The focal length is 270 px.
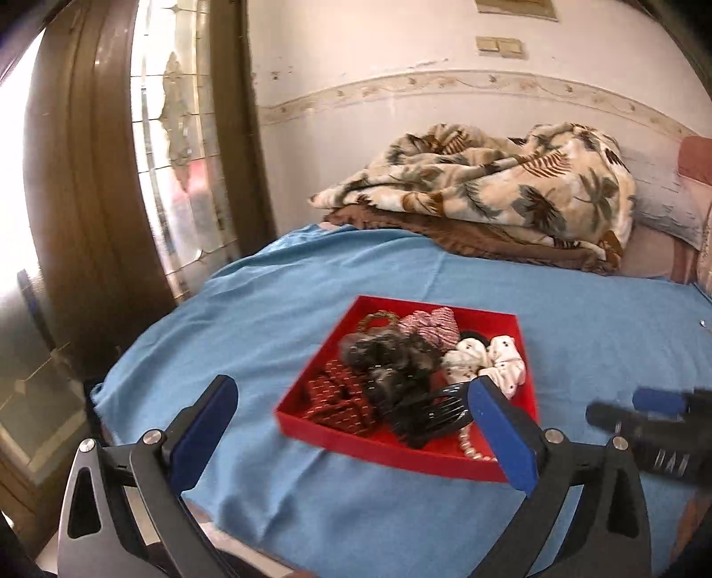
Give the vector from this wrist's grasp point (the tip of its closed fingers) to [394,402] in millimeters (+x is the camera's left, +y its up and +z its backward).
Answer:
(-36, -56, -93)

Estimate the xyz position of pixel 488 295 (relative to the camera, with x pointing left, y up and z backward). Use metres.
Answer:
(-0.245, 0.004, -0.452)

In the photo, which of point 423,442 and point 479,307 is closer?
point 423,442

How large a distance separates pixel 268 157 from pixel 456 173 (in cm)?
87.8

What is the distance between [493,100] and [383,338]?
0.946 m

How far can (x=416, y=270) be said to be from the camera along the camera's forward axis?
0.569m

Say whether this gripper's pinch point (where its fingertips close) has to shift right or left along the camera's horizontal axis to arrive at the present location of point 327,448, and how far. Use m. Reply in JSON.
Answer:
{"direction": "left", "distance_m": 0.023}

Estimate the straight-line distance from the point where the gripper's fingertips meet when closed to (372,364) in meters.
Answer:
0.121

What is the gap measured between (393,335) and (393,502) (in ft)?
0.511

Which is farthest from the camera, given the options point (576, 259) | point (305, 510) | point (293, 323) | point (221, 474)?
point (576, 259)

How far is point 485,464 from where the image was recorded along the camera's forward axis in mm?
163

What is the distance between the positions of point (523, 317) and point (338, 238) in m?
0.485

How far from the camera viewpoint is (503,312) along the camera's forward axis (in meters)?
0.401

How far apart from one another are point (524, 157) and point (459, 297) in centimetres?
50.2

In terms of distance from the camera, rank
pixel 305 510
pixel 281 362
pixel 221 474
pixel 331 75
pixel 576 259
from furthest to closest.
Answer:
pixel 331 75 > pixel 576 259 > pixel 281 362 > pixel 221 474 > pixel 305 510

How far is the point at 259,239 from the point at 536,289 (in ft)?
3.599

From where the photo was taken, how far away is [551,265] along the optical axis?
545mm

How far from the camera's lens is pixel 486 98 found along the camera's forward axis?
0.676 m

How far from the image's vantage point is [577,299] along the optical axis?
0.399 m

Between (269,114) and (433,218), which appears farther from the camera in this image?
(269,114)

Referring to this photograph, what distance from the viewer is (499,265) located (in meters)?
0.568

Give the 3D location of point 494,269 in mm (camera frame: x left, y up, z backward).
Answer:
(-313, 64, -550)

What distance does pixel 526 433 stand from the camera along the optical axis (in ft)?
0.212

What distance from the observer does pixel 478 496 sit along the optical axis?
163 mm

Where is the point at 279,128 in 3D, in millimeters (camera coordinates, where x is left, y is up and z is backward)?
(345, 788, -1057)

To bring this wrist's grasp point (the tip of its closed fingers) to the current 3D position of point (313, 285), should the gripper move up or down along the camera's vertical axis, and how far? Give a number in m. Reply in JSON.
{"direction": "up", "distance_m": 0.060}

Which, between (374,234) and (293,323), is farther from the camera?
(374,234)
